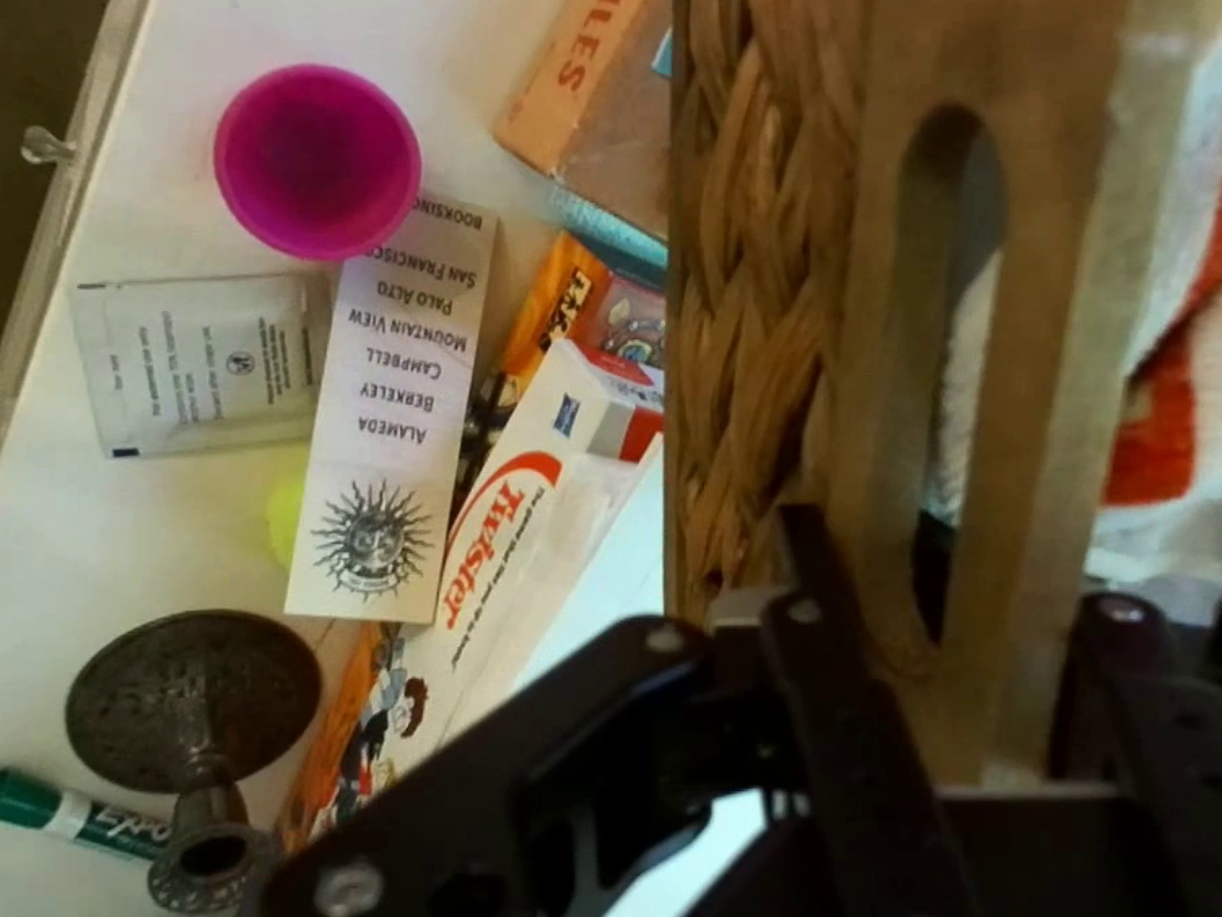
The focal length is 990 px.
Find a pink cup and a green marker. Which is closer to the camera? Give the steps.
Pink cup: pixel (319, 161), depth ≈ 32.7 cm
Green marker: pixel (18, 800), depth ≈ 38.1 cm
Depths: 32.7 < 38.1
Closer to the camera: pink cup
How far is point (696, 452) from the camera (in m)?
0.19
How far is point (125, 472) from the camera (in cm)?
35.5
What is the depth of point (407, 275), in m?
0.35
